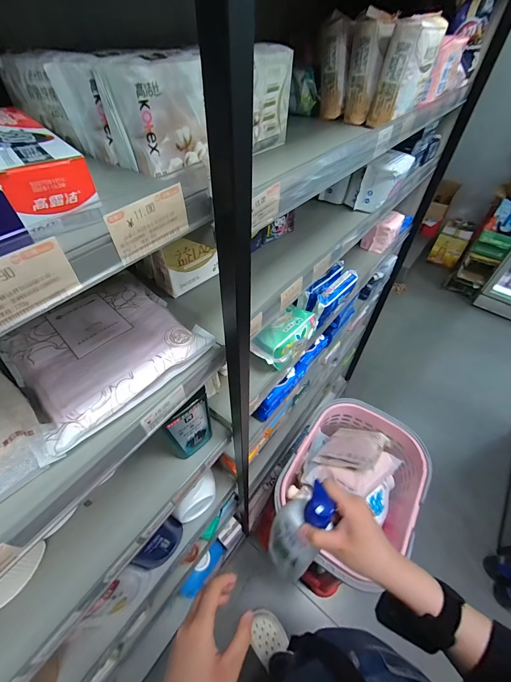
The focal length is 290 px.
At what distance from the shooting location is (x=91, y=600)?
0.362m

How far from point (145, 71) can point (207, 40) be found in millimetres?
93

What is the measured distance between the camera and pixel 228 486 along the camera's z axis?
2.312 ft

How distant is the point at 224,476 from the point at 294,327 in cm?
42.6

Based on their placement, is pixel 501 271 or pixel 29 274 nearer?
pixel 29 274

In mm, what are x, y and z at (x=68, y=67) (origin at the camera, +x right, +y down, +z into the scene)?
(-143, -210, 221)

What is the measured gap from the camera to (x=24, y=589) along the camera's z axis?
37.5 centimetres

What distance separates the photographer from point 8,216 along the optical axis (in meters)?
0.127

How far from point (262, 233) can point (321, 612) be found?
4.406ft

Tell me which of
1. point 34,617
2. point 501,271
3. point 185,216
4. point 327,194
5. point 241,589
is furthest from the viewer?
point 501,271

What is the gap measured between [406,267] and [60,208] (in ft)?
7.972

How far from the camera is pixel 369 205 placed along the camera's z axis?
1.858ft

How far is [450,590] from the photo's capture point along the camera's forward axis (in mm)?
342

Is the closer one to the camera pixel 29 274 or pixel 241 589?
pixel 29 274

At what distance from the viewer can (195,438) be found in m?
0.452

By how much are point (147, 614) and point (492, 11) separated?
150.5 cm

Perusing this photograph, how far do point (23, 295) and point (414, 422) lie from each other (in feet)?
7.625

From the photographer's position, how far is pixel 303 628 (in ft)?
3.490

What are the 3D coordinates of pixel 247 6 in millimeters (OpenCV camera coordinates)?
(-4, -156, 134)

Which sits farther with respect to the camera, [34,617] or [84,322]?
[34,617]

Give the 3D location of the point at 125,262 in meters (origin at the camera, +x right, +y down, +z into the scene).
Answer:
(-0.079, -0.048, 0.175)

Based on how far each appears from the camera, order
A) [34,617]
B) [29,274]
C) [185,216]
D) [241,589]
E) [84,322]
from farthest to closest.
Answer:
[241,589], [34,617], [84,322], [185,216], [29,274]

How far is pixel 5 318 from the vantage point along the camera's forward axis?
0.451 ft
